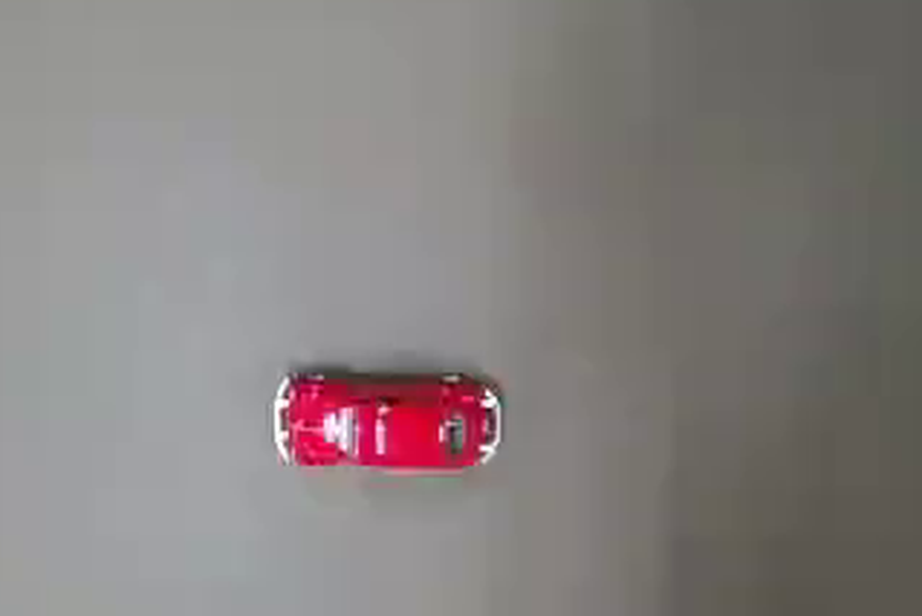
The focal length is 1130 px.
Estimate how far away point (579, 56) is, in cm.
56.4
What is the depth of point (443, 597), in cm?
61.7
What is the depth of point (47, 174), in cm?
58.6
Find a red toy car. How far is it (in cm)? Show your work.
Position in the image: (333, 420)
Opposite edges: (272, 420), (501, 424)
Span in the image = √((501 - 272)² + (424 - 420)²) = 229 px
Real span ≈ 11.8 cm
Distance = focal length × real span / span in the image = 1130 × 11.8 / 229 = 58.2 cm
